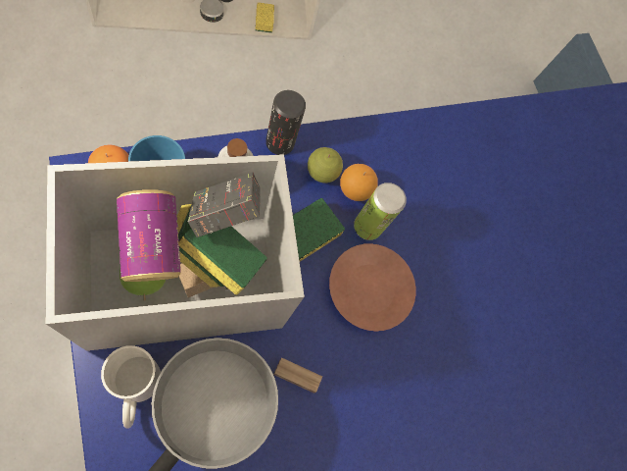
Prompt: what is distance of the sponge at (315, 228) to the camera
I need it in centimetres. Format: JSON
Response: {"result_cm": 91.7}

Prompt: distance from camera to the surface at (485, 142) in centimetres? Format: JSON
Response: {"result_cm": 107.9}

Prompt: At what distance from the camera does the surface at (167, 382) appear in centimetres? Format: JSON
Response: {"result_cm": 80.7}

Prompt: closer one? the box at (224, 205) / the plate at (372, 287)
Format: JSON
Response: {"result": "box"}

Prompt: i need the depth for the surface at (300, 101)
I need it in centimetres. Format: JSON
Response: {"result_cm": 87.4}

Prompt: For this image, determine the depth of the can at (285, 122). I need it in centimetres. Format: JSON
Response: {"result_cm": 87.7}

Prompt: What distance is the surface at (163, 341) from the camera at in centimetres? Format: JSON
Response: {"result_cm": 83.8}

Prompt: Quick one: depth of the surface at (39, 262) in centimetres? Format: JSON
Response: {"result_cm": 156.8}

